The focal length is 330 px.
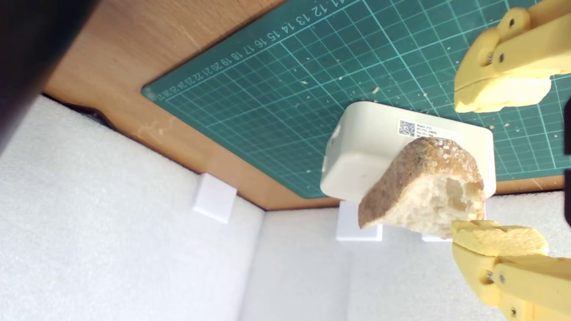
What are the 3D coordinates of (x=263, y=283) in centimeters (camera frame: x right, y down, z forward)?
(-2.3, 20.8, 58.8)

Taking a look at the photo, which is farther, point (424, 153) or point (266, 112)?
point (266, 112)

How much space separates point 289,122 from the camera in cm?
36.5

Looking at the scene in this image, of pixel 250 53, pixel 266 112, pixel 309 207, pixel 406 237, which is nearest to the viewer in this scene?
pixel 250 53

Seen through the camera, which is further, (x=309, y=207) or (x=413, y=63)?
(x=309, y=207)

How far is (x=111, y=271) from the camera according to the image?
43.9cm

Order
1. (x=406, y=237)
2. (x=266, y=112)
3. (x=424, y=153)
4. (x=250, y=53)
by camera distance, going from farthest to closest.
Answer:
1. (x=406, y=237)
2. (x=266, y=112)
3. (x=250, y=53)
4. (x=424, y=153)

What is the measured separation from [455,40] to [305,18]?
0.337 ft

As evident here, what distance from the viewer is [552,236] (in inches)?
13.83

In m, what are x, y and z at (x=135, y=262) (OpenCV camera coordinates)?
(-0.196, 0.133, 0.462)

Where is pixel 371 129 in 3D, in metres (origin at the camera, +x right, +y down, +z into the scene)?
(0.083, -0.033, 0.290)

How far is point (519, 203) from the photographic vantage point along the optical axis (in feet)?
1.264

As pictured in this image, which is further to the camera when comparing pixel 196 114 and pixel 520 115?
pixel 196 114

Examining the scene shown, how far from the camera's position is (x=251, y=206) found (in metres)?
0.644

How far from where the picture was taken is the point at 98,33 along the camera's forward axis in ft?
1.005

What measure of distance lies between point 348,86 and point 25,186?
379 millimetres

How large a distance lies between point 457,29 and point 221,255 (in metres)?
0.479

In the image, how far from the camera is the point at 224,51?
11.31 inches

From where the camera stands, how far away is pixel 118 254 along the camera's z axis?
1.468 feet

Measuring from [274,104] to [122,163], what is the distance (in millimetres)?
257

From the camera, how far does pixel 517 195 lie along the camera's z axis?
1.290ft

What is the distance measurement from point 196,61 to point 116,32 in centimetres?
7.5

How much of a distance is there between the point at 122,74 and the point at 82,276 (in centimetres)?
25.2
